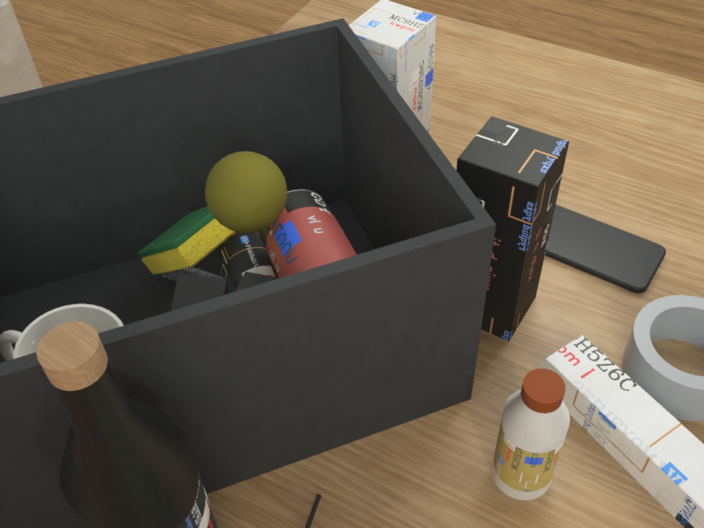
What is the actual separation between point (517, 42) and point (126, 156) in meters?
0.606

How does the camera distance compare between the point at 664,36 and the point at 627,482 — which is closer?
the point at 627,482

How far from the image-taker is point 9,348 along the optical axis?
0.653 meters

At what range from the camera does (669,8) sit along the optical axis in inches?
106.41

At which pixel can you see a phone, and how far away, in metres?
[603, 250], 0.819 metres

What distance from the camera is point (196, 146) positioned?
30.26 inches

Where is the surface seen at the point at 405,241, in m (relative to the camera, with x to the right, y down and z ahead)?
(0.036, -0.015, 0.541)

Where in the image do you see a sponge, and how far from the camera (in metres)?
[185, 243], 0.677 metres

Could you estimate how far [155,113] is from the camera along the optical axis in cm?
72.6

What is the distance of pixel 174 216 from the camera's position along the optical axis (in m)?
0.819

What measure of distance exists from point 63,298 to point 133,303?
2.94 inches

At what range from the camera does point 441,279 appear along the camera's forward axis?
0.571 meters

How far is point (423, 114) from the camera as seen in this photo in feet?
2.791

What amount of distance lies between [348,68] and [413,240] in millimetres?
260

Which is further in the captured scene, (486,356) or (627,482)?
(486,356)

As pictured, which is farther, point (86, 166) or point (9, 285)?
point (9, 285)

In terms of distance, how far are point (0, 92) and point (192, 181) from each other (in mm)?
1649

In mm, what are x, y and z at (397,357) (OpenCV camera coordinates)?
(35, 73, 620)

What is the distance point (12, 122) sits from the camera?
2.235 feet
